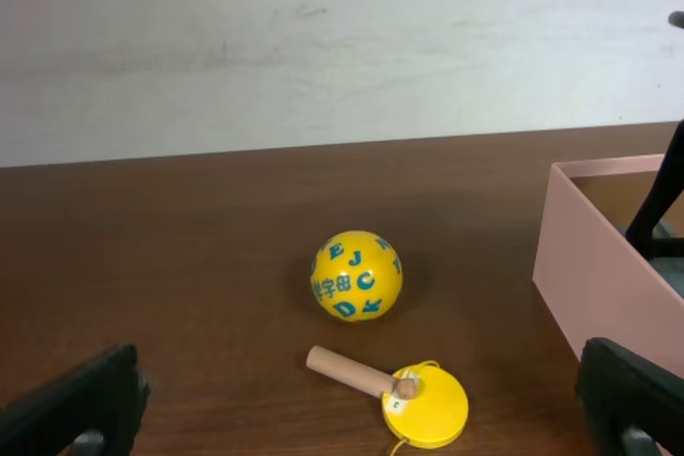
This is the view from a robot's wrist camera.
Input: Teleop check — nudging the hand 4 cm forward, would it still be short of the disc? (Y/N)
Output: Y
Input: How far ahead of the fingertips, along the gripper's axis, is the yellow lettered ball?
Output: I'd say 19.8 cm.
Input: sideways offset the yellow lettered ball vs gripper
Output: Best guess: 0.7 cm to the left.
